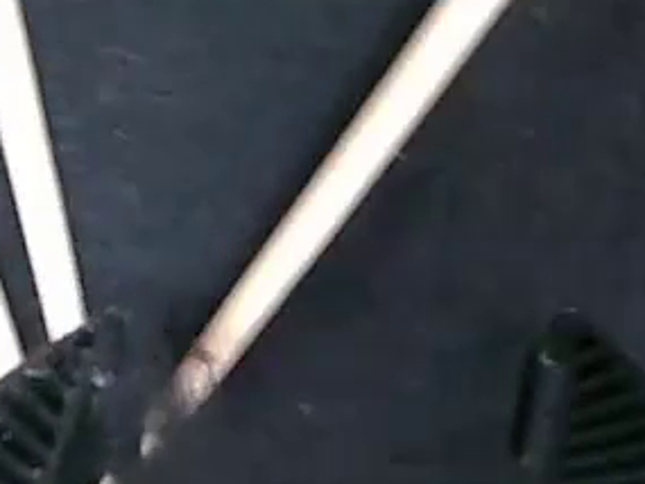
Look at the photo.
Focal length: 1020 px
Tell me the distance from the camera to the spot at pixel (247, 102). Roughly is fine. Answer in a sentence. Answer: I'd estimate 6 inches.
What's the depth to the spot at pixel (555, 258)? Roughly is fine. Answer in a sentence. Answer: That's 6 inches.
Give me the range from the camera to the spot at pixel (290, 430). Roughly is fine. Answer in a sentence. Answer: It's roughly 7 inches from the lens.
Who's closer to the camera, the spot at pixel (175, 476) or the spot at pixel (123, 139)? Tell me briefly. Answer: Closer: the spot at pixel (123, 139)
i need the depth for the spot at pixel (324, 263)
Roughly is fine. Answer in a sentence. Answer: It's roughly 6 inches from the lens.
how far away is the spot at pixel (5, 243) from the camera in this shot
Roughly is fine. Tell me briefly. Answer: 6 inches, roughly.
How far does the spot at pixel (290, 430) sit from the spot at pixel (5, 243)? Roughly is fine. Tell me briefly. Answer: 2 inches
